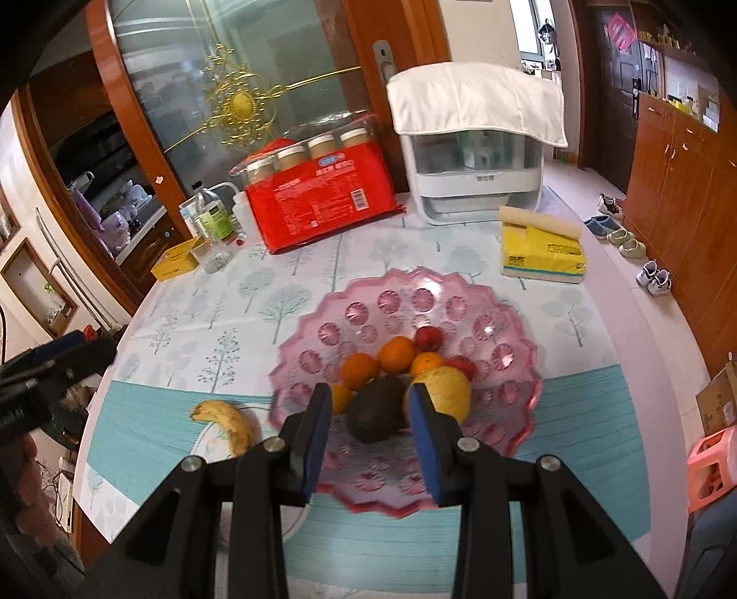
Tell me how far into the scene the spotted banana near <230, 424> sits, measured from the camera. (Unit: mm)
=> 306 mm
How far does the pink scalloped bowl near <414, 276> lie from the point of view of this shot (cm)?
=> 34.6 cm
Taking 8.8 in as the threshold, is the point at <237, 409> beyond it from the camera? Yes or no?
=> yes
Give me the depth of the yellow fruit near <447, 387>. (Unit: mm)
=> 231 mm
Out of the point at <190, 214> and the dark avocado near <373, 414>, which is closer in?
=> the dark avocado near <373, 414>
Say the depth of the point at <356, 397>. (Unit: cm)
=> 28.1 cm
